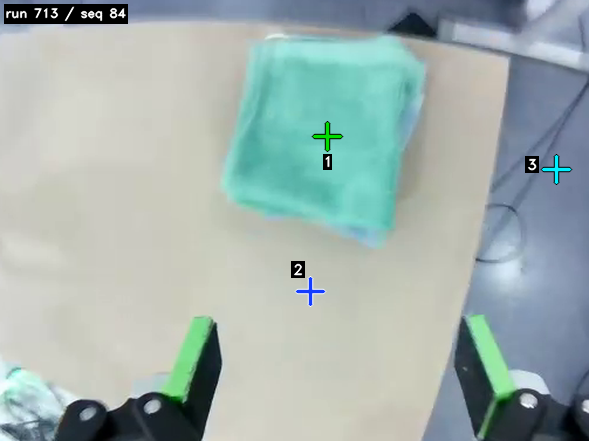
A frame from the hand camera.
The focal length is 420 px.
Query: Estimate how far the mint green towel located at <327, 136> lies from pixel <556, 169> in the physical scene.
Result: 1125 millimetres
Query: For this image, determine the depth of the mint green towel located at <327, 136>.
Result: 385 millimetres
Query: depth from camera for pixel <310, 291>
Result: 486 millimetres
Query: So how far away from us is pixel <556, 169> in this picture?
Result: 1166 millimetres
